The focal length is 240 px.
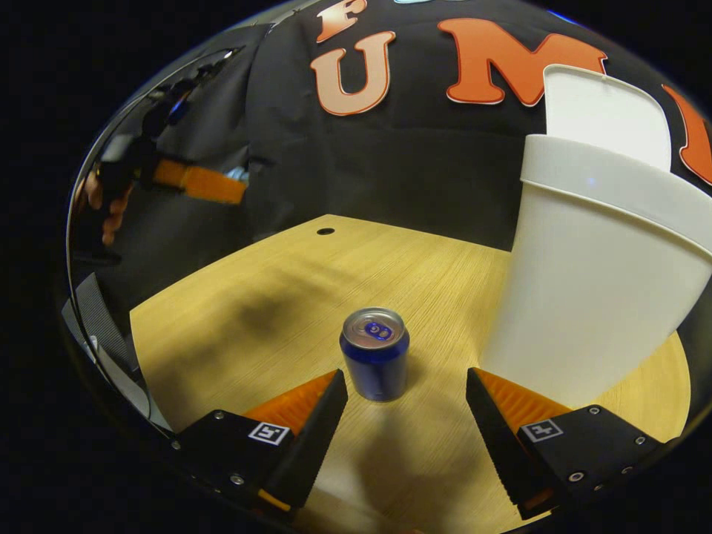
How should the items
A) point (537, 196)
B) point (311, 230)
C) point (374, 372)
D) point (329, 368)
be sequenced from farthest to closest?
1. point (311, 230)
2. point (329, 368)
3. point (374, 372)
4. point (537, 196)

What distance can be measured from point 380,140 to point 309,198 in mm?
319

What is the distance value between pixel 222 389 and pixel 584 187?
42.0 centimetres

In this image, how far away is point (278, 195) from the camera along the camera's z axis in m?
0.726

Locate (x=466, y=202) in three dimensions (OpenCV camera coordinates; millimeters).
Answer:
(233, -162, 463)

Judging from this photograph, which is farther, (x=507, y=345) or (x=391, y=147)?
(x=391, y=147)

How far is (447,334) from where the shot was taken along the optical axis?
0.290 metres

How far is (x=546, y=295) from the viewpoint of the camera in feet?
0.430

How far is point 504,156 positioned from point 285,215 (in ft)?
2.167

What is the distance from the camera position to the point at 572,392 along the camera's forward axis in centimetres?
13.2

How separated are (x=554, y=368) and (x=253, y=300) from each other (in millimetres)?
453

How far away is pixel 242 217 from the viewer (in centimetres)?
77.8

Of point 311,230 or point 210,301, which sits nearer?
point 210,301

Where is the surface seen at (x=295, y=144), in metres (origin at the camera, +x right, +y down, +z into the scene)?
(-0.202, -0.412, 0.620)

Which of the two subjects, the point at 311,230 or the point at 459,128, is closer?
the point at 459,128

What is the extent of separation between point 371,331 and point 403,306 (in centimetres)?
18.6

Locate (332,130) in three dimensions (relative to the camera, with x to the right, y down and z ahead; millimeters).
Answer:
(-84, -416, 551)

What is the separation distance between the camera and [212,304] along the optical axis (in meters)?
0.404

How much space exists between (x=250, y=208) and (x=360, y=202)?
407 millimetres

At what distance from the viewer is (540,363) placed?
6.04 inches

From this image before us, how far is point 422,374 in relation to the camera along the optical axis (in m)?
0.242

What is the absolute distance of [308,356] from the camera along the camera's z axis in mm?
286

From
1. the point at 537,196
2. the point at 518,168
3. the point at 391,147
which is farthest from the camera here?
the point at 391,147
